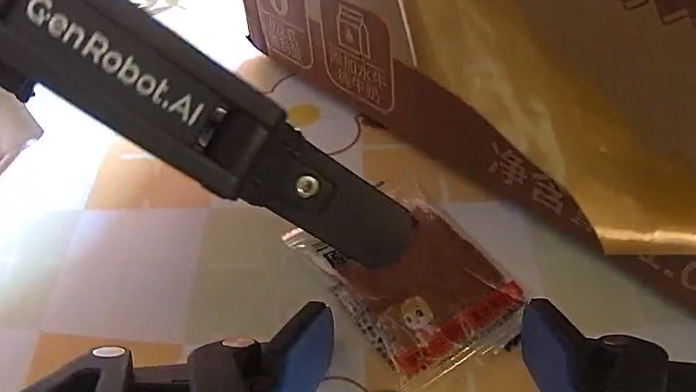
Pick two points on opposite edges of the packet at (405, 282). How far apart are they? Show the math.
Actual size ≈ 4.1 cm
Opposite edges: (356, 322), (464, 236)
Apparent size = sqrt((464 - 356)^2 + (322 - 236)^2) = 138 px
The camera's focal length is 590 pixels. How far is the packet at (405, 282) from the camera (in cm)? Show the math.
Distance from the camera = focal length * actual size / apparent size = 590 * 4.1 / 138 = 17.5 cm
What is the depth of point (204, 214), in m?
0.20
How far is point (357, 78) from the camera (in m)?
0.22
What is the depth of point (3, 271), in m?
0.18
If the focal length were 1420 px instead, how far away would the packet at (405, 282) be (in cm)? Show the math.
Distance from the camera = focal length * actual size / apparent size = 1420 * 4.1 / 138 = 42.2 cm
